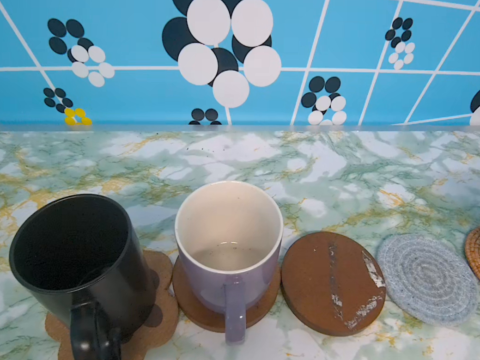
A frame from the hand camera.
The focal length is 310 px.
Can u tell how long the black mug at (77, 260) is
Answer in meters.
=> around 0.122 m
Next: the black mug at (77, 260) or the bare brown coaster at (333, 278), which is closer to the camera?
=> The closer one is the black mug.
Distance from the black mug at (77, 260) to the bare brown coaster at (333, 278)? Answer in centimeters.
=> Roughly 24.6 cm in a straight line.
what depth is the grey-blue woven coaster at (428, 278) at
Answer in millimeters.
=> Looks like 338 mm.
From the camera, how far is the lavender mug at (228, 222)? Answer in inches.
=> Close to 12.0 in.
